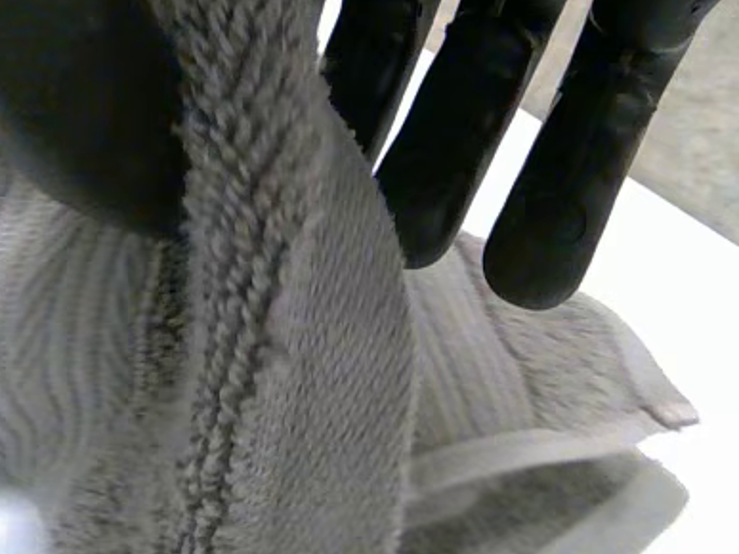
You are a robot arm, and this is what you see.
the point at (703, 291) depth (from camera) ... 54cm.
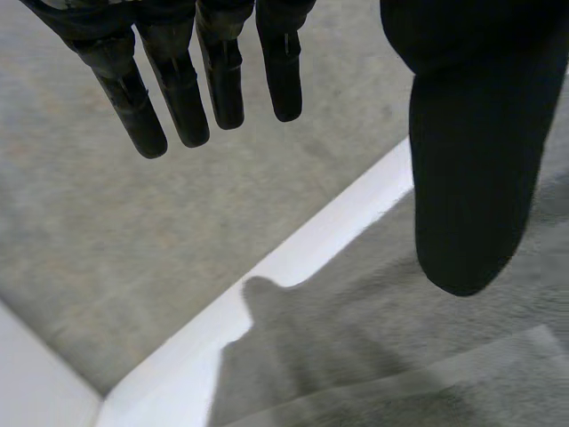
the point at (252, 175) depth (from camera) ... 67cm.
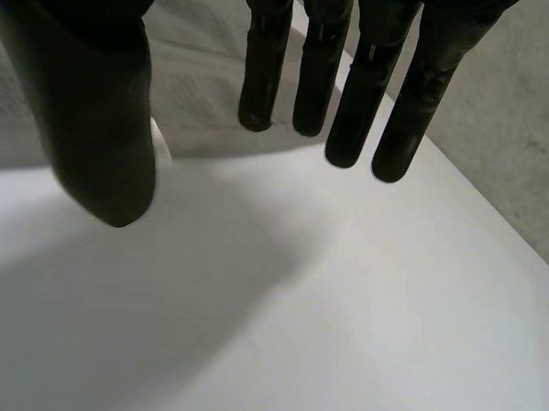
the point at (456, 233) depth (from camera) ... 40cm.
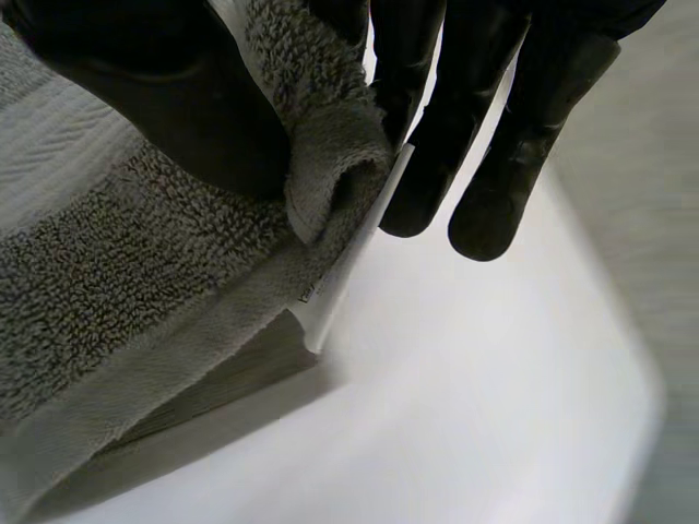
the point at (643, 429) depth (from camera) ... 54cm.
